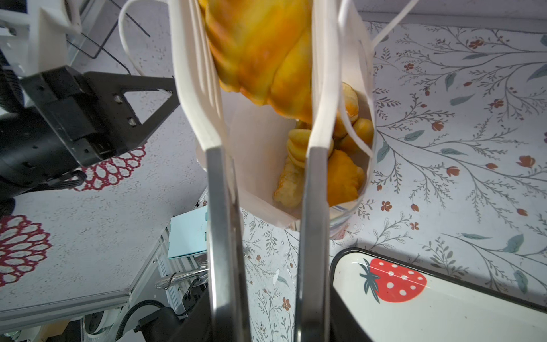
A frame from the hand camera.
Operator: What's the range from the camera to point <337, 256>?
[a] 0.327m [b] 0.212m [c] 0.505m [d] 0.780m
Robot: [a]
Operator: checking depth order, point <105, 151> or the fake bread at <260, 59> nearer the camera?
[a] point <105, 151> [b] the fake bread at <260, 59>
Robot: [b]
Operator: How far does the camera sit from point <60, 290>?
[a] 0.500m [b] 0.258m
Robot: [a]
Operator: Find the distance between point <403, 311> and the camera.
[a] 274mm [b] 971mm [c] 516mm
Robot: [a]
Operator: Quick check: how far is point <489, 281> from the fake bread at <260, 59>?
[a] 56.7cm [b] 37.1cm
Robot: [b]
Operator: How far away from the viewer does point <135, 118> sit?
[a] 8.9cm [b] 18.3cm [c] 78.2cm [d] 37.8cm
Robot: [b]
